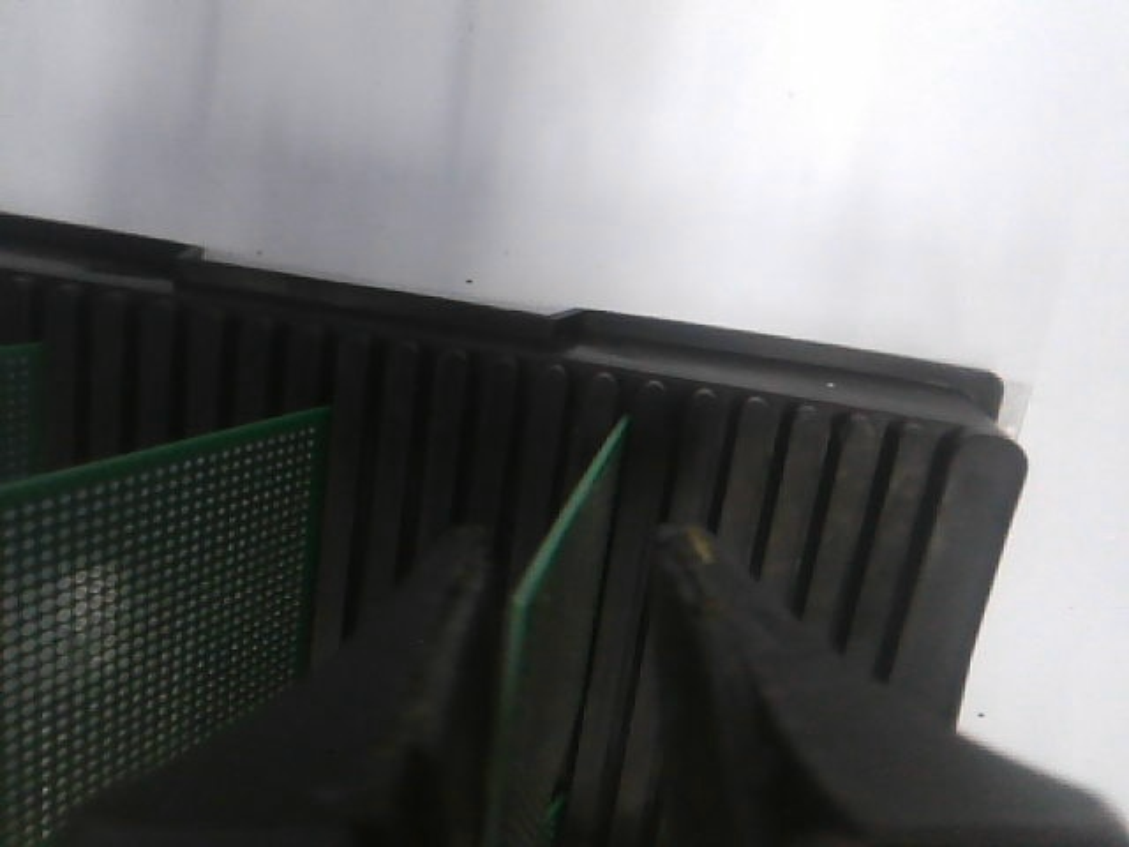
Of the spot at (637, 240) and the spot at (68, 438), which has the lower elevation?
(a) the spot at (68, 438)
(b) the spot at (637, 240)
b
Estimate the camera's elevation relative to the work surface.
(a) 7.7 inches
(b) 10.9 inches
a
